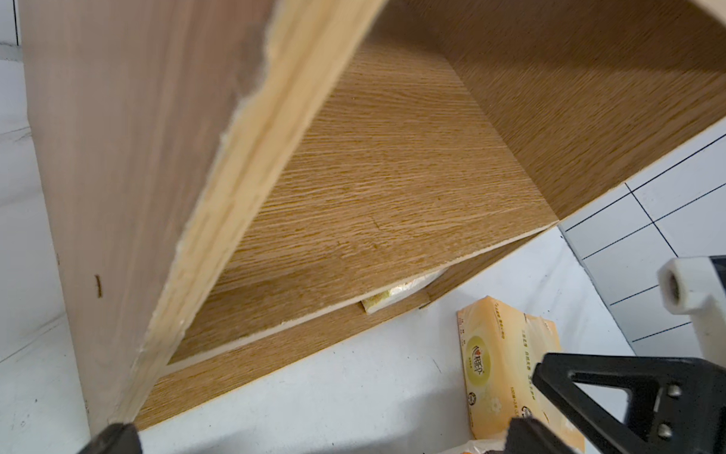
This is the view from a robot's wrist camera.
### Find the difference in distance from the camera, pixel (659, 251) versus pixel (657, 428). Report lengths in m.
0.466

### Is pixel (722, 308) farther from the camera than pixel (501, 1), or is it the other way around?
pixel (501, 1)

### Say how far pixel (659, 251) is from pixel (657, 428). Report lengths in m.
0.560

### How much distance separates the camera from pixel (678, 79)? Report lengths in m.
0.256

